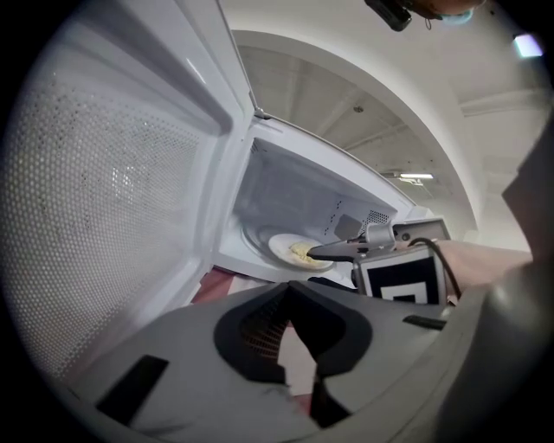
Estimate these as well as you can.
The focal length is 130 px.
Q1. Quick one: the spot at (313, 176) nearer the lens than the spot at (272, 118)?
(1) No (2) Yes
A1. 1

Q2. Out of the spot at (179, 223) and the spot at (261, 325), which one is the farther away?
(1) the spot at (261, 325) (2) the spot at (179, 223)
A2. 2

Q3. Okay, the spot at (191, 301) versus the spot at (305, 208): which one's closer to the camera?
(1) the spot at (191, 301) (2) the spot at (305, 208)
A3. 1

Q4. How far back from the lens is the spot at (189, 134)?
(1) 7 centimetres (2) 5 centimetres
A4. 1

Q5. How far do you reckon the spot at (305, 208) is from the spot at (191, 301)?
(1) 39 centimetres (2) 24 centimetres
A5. 1

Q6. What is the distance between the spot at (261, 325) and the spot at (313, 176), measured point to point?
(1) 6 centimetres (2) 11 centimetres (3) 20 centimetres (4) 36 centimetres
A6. 4

